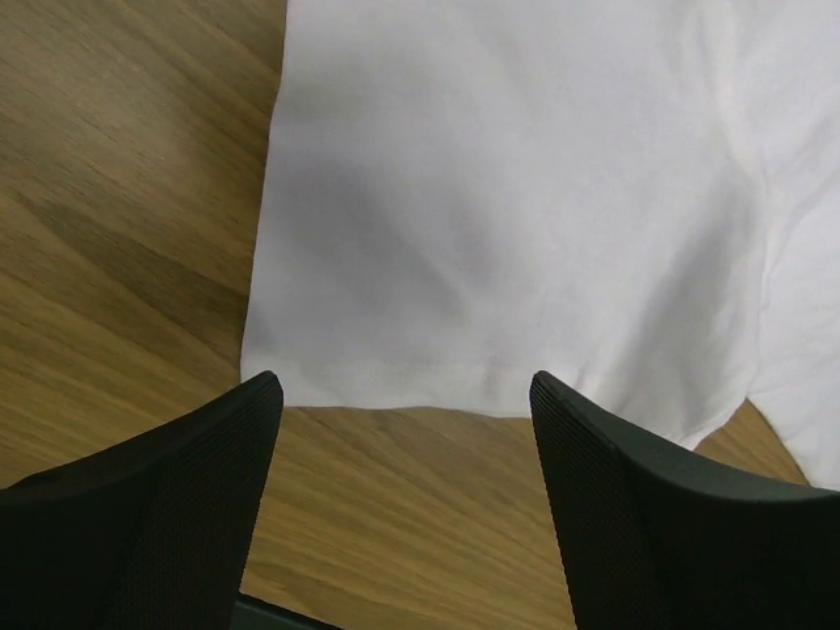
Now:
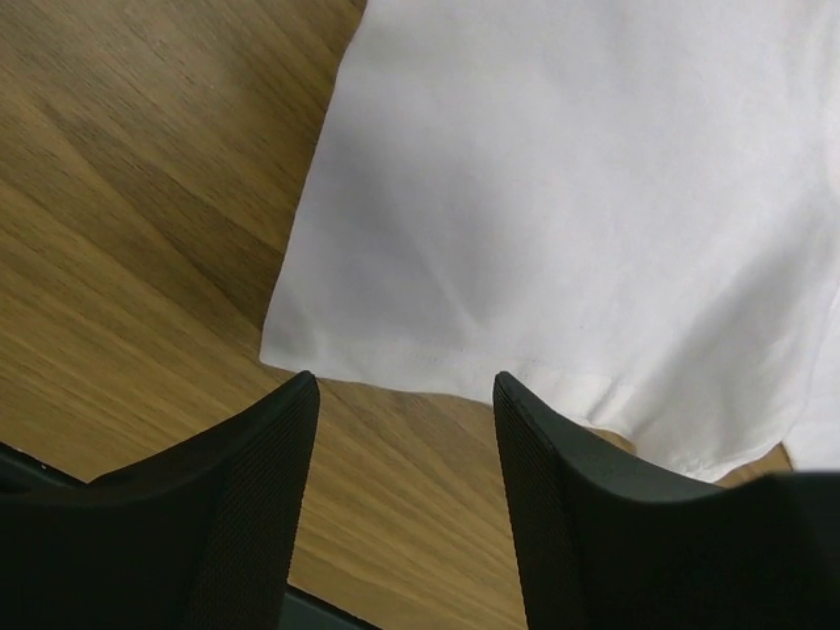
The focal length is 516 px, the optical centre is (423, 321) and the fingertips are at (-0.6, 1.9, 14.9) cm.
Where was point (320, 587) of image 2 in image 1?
[339, 616]
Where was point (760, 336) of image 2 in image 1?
[704, 310]
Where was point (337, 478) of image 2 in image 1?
[336, 502]
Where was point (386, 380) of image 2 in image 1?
[363, 401]
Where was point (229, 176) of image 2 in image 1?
[188, 234]
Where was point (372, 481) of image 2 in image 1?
[369, 501]
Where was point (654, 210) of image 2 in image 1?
[582, 209]
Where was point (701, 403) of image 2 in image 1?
[664, 381]
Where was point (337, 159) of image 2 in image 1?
[285, 204]
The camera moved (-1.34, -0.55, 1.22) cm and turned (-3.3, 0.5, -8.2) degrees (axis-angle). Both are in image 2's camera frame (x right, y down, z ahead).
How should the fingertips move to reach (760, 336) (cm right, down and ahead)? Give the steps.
Same point in image 1: (704, 310)
Lens distortion: small
Without the rotation = (704, 310) rotated by (3.3, -0.5, 8.2) degrees = (699, 320)
Parallax in x = 699 - 760 = -61 px
Pixels from centre = 699 - 423 = 276 px
Depth = (focal length · move right - pixels from centre · move ahead) / parallax = (516 · (-1.34) - 276 · 1.22) / (-61) = (-691.44 - 336.72) / (-61) = -1028.16 / (-61) = 16.9 cm
Right of the camera ≈ 11.2 cm
Down from the camera ≈ 0.5 cm
Offset = (right, down, depth) - fingertips = (11.2, 0.5, 16.9) - (-0.6, 1.9, 14.9) = (11.8, -1.4, 2.0) cm
Between the fingers? no
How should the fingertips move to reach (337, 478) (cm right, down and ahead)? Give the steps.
Same point in image 1: (336, 502)
Lens distortion: small
Without the rotation = (336, 502) rotated by (3.3, -0.5, 8.2) degrees = (310, 455)
Parallax in x = 310 - 337 = -27 px
Pixels from centre = 310 - 423 = -113 px
Depth = (focal length · move right - pixels from centre · move ahead) / parallax = (516 · (-1.34) - (-113) · 1.22) / (-27) = (-691.44 - (-137.86)) / (-27) = -553.58 / (-27) = 20.5 cm
Right of the camera = (x - centre x) · depth / focal length = (337 - 423) · 20.5 / 516 = -3.4 cm
Down from the camera = (y - centre y) · depth / focal length = (478 - 321) · 20.5 / 516 = 6.2 cm
Offset = (right, down, depth) - fingertips = (-3.4, 6.2, 20.5) - (-0.6, 1.9, 14.9) = (-2.8, 4.3, 5.6) cm
Between the fingers? no
